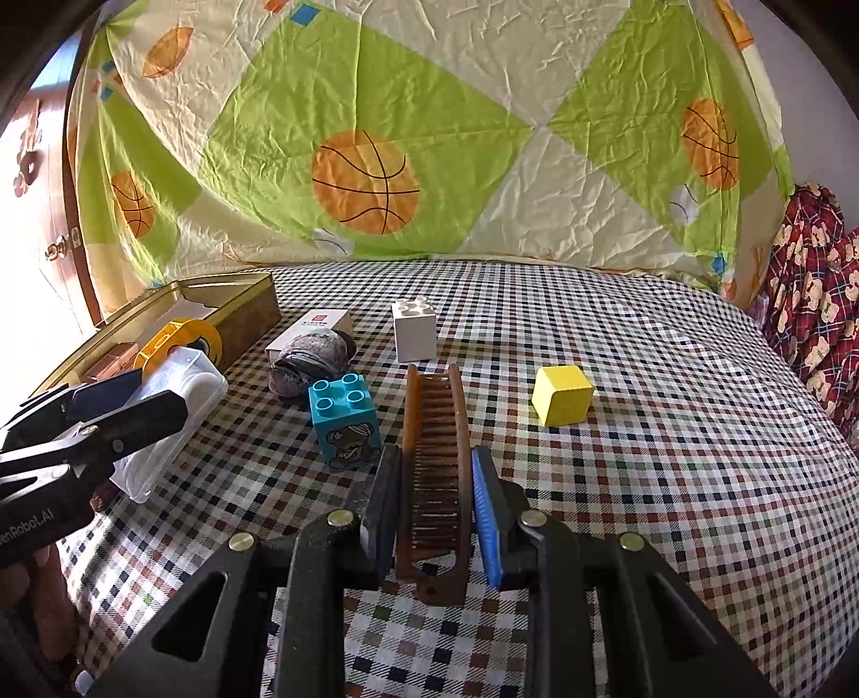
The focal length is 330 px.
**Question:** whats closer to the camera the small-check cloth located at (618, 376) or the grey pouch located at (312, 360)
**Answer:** The grey pouch, it seems.

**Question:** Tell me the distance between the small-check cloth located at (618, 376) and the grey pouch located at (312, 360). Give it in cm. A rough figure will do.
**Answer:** Roughly 22 centimeters.

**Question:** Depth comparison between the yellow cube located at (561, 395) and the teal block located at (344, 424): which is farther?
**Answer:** My answer is the yellow cube.

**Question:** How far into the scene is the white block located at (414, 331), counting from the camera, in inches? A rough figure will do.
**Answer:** Looks like 10 inches.

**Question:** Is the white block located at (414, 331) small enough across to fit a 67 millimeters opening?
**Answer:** Yes

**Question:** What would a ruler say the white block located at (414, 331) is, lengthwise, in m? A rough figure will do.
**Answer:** My estimate is 0.05 meters.

